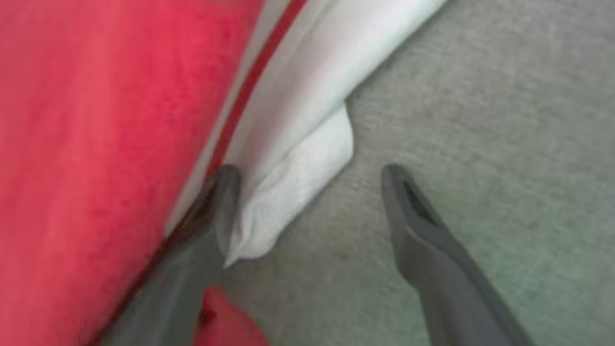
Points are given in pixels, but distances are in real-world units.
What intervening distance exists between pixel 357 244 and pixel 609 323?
2.63 inches

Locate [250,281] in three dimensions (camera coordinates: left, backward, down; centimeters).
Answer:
(1.7, -11.1, 3.3)

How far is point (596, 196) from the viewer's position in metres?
0.090

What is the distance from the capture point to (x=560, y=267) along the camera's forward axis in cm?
9.2

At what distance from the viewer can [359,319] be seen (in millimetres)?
104

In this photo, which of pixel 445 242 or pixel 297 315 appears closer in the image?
pixel 445 242

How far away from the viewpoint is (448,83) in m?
0.096

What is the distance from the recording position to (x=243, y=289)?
0.111 metres

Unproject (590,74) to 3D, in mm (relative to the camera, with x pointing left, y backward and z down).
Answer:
(-74, -90, -26)

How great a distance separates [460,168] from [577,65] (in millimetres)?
41

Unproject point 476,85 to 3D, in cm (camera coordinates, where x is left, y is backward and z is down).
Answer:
(-4.5, -9.5, -2.4)

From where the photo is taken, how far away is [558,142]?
0.091 metres

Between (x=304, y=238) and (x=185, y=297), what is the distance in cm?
4.1

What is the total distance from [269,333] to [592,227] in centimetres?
9.3

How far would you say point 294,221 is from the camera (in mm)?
106

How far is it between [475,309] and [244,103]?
75mm

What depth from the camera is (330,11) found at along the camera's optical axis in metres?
0.097

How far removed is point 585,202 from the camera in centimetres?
9.0

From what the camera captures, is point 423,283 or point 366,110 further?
point 366,110

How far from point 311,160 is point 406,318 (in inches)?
2.00
